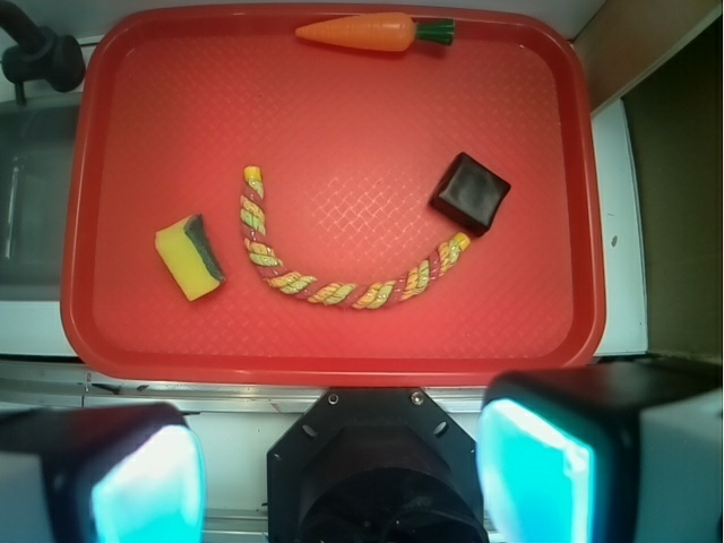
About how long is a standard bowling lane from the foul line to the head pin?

It is about 18.3 metres, or 60 feet, long.

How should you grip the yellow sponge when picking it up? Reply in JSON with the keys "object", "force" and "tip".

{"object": "sponge", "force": "light", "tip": "Close the fingers gently on opposite sides, as a sponge may squash if squeezed hard."}

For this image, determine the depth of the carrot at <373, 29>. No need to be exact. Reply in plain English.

The range from the camera to the carrot at <373, 29> is 0.29m.

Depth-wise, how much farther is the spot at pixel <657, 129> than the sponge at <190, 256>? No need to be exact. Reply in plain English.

Along the optical axis, the spot at pixel <657, 129> is offset behind the sponge at <190, 256> by 0.05m.

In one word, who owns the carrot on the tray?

Unknown

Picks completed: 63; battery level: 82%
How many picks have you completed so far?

63 picks.

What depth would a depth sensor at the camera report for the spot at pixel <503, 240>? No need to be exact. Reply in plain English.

Along the camera's viewing axis, the spot at pixel <503, 240> is 0.29m out.

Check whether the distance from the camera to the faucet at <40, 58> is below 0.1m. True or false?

False.

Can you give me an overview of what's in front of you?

I'm looking down at a red tray holding a carrot, a dark brown block, a yellow sponge with a dark side and a curved, multicoloured twisted rope. My two gripper fingers are at the bottom of the view, with a bright cyan glow on them. Something that looks like a dark faucet is at the top left, outside the tray.

